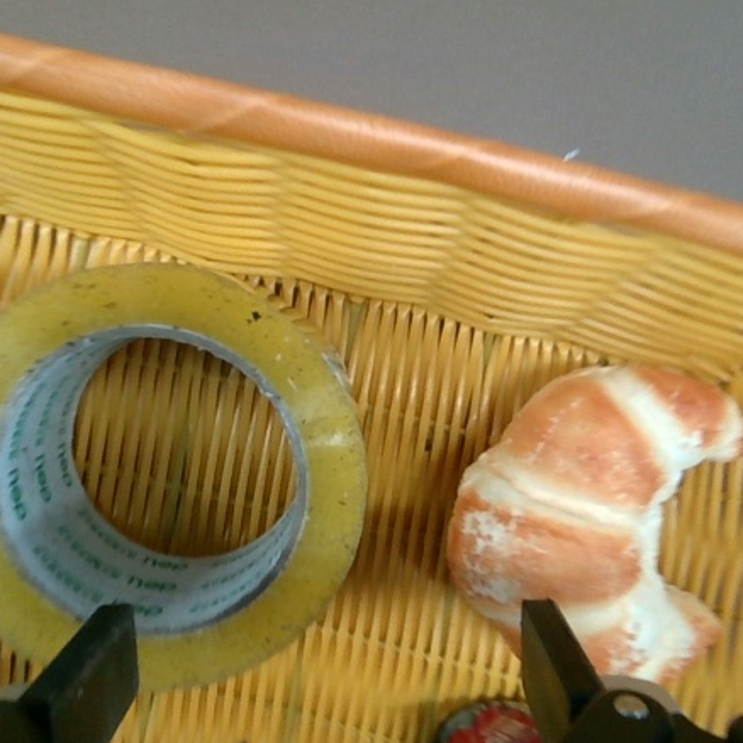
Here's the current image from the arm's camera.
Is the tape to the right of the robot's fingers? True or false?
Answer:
false
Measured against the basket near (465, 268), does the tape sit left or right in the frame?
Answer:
left
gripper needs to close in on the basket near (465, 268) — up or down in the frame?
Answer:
up
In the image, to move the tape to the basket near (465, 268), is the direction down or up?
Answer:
up
